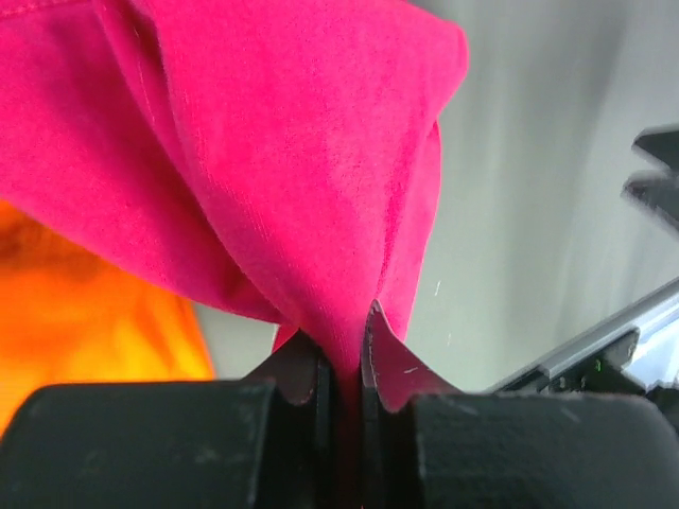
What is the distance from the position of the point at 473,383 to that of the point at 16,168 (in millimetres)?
457

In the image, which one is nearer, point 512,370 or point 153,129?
point 153,129

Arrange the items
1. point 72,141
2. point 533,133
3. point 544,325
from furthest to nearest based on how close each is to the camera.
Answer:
point 544,325 → point 533,133 → point 72,141

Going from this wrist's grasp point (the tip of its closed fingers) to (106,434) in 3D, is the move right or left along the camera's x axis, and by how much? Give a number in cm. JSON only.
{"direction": "left", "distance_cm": 1.9}

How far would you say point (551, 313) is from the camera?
0.482 m

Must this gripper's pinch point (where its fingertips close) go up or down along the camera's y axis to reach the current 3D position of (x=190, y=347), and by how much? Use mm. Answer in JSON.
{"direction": "down", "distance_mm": 40}

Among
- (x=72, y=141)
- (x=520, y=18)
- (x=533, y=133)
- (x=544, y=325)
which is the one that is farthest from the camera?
(x=544, y=325)

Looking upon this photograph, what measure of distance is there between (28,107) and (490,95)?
0.273 metres

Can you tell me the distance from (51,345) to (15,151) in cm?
10.2

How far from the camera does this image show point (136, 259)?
196 mm

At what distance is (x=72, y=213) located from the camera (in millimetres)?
187

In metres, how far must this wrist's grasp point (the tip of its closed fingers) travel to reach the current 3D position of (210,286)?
0.084

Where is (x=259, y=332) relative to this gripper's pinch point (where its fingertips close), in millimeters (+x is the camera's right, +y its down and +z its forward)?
(-63, 37, 150)

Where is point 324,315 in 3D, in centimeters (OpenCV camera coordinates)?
(-0.6, 1.6, 11.1)

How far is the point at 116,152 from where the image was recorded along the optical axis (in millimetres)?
191

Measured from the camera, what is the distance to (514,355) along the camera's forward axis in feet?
1.610

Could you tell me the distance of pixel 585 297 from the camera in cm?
50.4

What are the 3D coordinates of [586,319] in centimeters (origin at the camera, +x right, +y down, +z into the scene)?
(31.4, 8.4, 53.5)

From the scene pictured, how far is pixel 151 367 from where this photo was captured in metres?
0.252

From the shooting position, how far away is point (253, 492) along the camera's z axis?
3.0cm

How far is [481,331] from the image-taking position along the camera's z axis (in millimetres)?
432

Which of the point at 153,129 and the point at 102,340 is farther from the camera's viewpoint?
the point at 102,340

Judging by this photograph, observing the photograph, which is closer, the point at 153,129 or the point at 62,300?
the point at 153,129

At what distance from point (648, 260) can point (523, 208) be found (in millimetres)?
295

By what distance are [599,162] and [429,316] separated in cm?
21.9

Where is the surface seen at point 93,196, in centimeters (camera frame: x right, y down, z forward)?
(-11.5, -2.7, 18.9)

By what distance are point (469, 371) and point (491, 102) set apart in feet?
0.956
